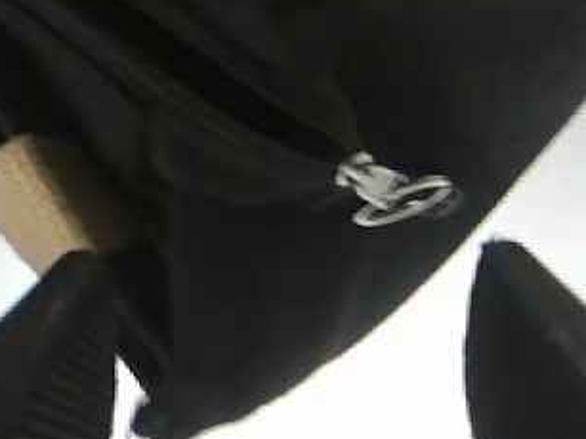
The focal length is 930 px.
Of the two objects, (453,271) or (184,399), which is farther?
(453,271)

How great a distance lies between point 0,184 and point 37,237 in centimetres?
1.6

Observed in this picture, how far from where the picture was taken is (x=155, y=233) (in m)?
0.226

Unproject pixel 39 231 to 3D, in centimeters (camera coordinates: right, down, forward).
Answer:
(-6.1, 0.3, 22.7)

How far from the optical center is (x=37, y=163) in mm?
220

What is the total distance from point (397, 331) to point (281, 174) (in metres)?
0.152

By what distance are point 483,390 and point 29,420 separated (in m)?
0.053

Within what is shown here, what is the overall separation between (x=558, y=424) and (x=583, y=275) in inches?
9.73

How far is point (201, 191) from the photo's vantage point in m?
0.218

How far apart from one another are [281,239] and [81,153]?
0.053 m

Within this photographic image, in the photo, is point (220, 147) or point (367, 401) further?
point (367, 401)

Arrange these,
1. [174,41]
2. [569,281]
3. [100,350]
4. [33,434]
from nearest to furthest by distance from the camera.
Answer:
[33,434] < [100,350] < [174,41] < [569,281]

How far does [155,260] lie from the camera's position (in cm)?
22.8

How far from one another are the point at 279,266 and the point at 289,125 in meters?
0.043

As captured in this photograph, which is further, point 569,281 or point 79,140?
point 569,281

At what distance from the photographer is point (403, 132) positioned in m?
0.224

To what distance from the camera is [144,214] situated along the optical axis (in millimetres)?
225

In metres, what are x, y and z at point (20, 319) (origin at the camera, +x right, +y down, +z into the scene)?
(-0.028, 0.010, 0.098)

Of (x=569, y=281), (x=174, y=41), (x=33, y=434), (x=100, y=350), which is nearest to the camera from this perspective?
(x=33, y=434)

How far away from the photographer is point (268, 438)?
37.5 centimetres

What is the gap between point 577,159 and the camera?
316mm

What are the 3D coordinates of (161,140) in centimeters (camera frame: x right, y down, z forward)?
(-3.0, -1.8, 21.1)

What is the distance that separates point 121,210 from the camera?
22.7 cm
